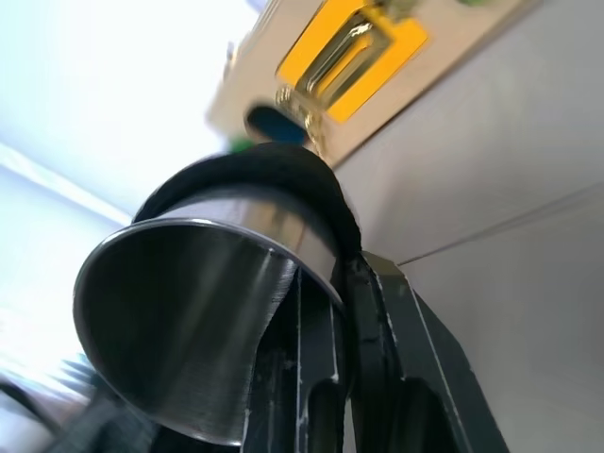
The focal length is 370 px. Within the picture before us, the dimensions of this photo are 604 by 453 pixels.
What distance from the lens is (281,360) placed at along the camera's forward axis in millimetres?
60

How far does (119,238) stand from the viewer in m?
0.066

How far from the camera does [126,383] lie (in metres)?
0.080

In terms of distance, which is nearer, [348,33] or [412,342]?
[412,342]

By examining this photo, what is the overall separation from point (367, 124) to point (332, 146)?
0.137 feet

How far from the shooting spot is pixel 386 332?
0.206 feet

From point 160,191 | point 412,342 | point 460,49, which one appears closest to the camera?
point 412,342

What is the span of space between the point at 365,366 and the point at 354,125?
291mm

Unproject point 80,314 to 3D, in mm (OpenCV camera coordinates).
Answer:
(-41, 16, 68)

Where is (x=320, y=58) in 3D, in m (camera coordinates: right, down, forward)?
(0.016, -0.130, 0.283)

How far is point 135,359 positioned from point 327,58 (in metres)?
0.261

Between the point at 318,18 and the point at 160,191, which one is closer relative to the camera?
the point at 160,191

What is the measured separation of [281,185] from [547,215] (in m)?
0.117

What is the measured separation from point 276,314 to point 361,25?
0.251 m

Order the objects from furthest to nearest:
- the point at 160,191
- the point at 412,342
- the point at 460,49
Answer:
the point at 460,49 > the point at 160,191 > the point at 412,342

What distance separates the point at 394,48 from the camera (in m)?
0.263

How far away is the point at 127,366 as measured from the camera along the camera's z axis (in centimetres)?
8.1

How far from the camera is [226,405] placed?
0.094 metres

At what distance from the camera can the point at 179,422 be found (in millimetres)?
86

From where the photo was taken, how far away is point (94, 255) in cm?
6.7

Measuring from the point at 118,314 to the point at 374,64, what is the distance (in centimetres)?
26.1

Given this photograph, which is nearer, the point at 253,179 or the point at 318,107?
the point at 253,179

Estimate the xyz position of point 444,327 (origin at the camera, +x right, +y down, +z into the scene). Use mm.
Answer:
(25, 17, 64)
